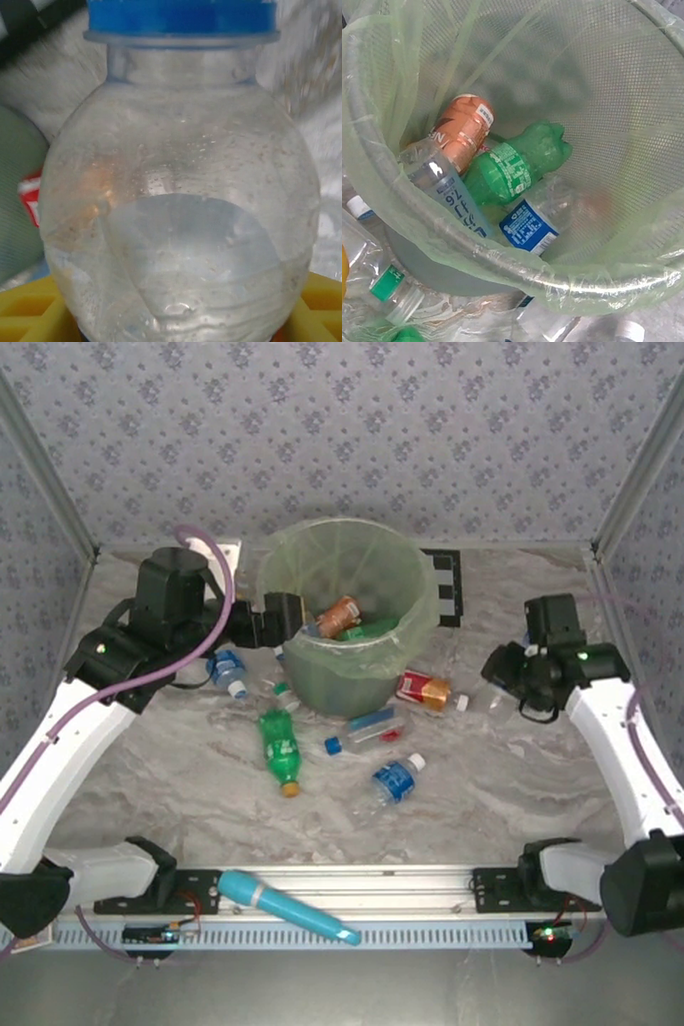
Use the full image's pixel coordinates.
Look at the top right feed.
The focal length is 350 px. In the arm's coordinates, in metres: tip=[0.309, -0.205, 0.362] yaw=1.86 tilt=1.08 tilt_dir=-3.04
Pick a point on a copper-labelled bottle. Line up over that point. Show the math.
Copper-labelled bottle: pixel (460, 124)
Going straight down, the gripper lands at: (413, 333)
Gap right in the image ≈ 0.010 m
Gap up in the image ≈ 0.193 m
Image right, in the arm's axes = (cos(yaw), sin(yaw)) = (cos(1.86), sin(1.86)) = (-0.285, 0.958)
Image up, in the arm's axes = (-sin(yaw), cos(yaw)) = (-0.958, -0.285)
Move = gap right · image right + gap up · image up = 0.010 · (-0.285, 0.958) + 0.193 · (-0.958, -0.285) = (-0.188, -0.045) m
Goal = tip + move = (0.309, -0.205) + (-0.188, -0.045) = (0.121, -0.250) m
Distance to move = √((-0.188)² + (-0.045)²) = 0.193 m
Lined up before moving (within 0.02 m)? 0.193 ≥ 0.02, so no
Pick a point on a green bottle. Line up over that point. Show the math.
Green bottle: pixel (513, 170)
Going straight down, the gripper lands at: (413, 333)
Gap right in the image ≈ 0.071 m
Gap up in the image ≈ 0.149 m
Image right, in the arm's axes = (cos(yaw), sin(yaw)) = (cos(1.86), sin(1.86)) = (-0.285, 0.958)
Image up, in the arm's axes = (-sin(yaw), cos(yaw)) = (-0.958, -0.285)
Move = gap right · image right + gap up · image up = 0.071 · (-0.285, 0.958) + 0.149 · (-0.958, -0.285) = (-0.163, 0.026) m
Goal = tip + move = (0.309, -0.205) + (-0.163, 0.026) = (0.146, -0.179) m
Distance to move = √((-0.163)² + 0.026²) = 0.165 m
Lined up before moving (within 0.02 m)? 0.165 ≥ 0.02, so no
